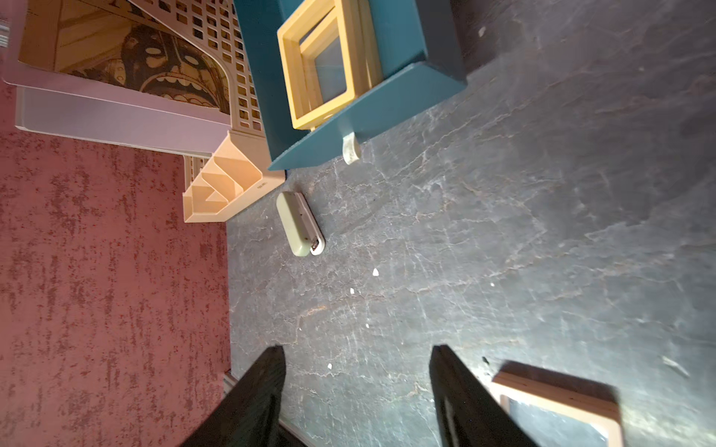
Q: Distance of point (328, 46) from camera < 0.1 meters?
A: No.
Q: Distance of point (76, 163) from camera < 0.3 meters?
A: No.
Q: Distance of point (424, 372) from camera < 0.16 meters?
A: No.
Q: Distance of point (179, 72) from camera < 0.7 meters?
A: Yes.
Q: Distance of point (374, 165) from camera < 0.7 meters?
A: Yes.
